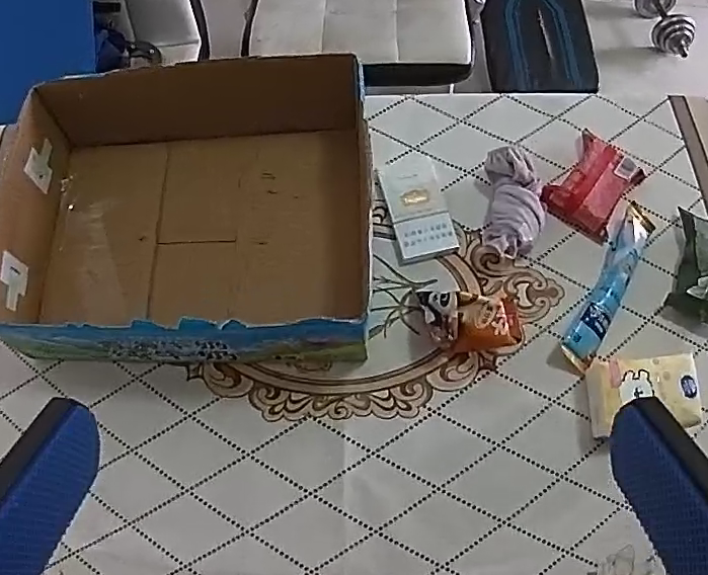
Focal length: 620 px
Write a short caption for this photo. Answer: A cardboard box and several colourful packets sit on a patterned tablecloth in front of a gripper.
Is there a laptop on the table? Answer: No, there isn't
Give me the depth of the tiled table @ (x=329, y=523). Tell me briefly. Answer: Maybe 19.5 inches.
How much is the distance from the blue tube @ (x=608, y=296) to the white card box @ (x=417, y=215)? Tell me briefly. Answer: 7.8 inches or so.
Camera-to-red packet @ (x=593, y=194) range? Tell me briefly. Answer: The red packet @ (x=593, y=194) sits about 22.5 inches away.
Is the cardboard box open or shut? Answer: Open at the top
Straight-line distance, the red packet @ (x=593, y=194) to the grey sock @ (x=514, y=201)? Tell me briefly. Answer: Estimated: 3.4 inches.
